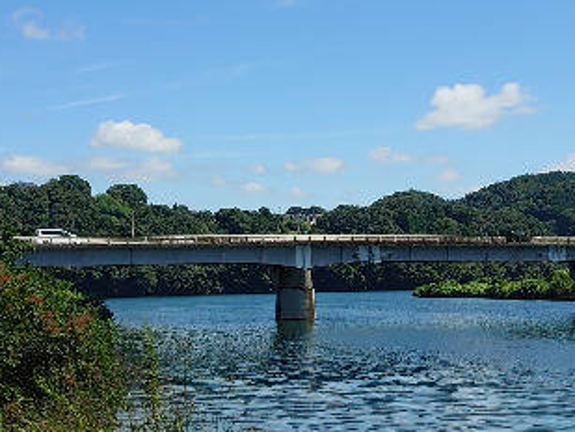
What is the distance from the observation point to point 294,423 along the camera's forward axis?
39399 millimetres

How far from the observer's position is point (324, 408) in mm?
43841

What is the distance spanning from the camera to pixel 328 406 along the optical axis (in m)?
44.5

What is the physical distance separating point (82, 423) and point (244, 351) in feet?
176

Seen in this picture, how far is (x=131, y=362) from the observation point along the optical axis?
5148 cm

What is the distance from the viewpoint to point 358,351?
74863 mm

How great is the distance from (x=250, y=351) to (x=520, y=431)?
4049 centimetres

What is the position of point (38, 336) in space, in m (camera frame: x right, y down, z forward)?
(-6.04, 2.90, 29.40)

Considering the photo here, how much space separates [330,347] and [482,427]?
135 ft

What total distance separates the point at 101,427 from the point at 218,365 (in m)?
40.7

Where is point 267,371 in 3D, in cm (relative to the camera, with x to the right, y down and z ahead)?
(-100, 782, 6067)

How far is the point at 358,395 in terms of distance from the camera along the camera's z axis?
159 ft

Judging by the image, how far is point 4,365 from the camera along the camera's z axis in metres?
29.0

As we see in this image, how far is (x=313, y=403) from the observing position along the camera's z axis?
45807 mm

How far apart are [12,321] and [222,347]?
167 feet

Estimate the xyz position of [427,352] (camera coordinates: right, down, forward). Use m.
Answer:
(8.56, 8.34, 72.91)

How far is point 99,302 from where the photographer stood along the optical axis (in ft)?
242

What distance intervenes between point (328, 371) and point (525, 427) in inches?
904
